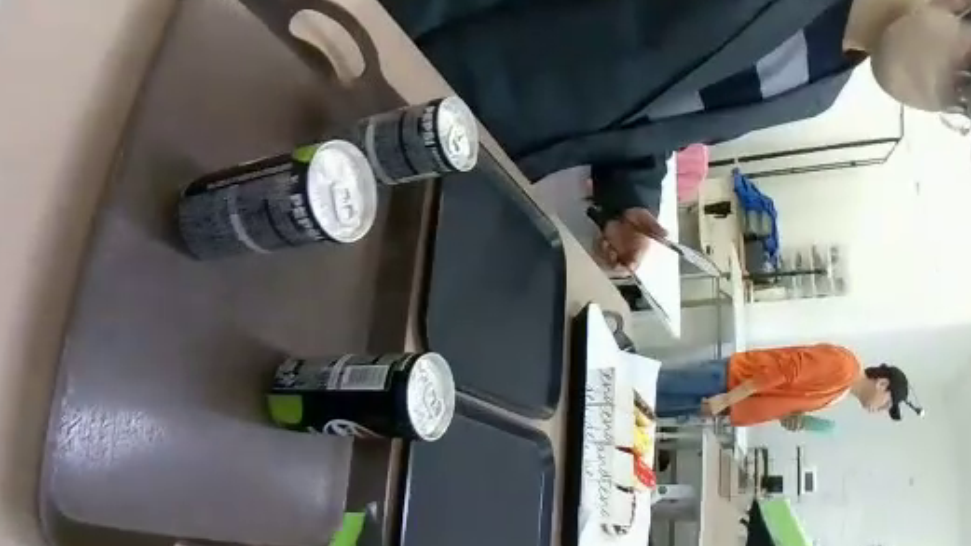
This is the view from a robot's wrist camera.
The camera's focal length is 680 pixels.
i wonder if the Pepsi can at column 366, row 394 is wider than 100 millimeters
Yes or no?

no

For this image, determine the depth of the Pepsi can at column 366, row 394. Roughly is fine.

0.38 meters

